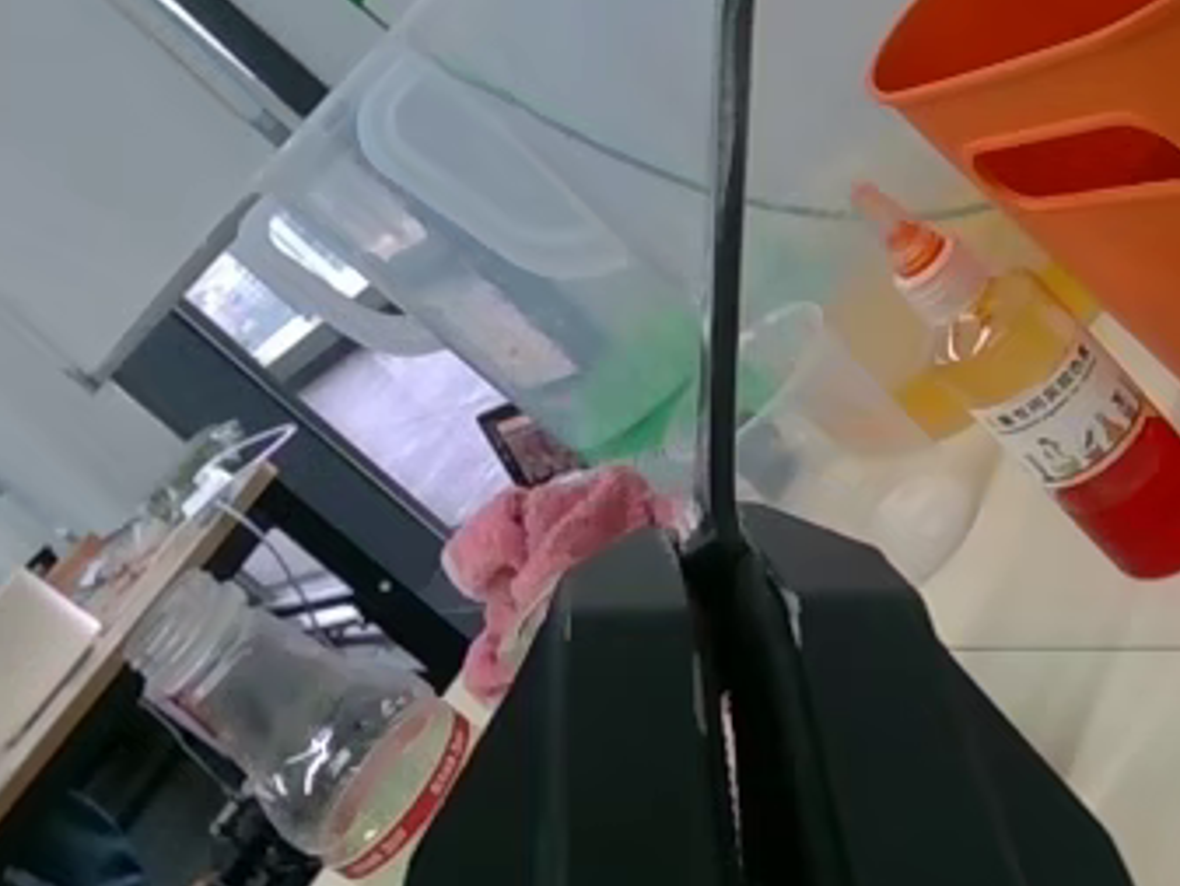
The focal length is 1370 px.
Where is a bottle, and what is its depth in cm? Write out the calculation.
Location: (1034, 376)
Edge pixels: (977, 423), (1079, 327)
Span in pixels = sqrt((1079 - 977)**2 + (423 - 327)**2) = 140 px
Real span ~ 3.8 cm
Depth = focal length * real span / span in pixels = 1370 * 3.8 / 140 = 37.2 cm
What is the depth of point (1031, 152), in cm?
37.4
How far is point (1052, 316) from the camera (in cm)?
37.8
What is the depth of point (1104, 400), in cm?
38.2
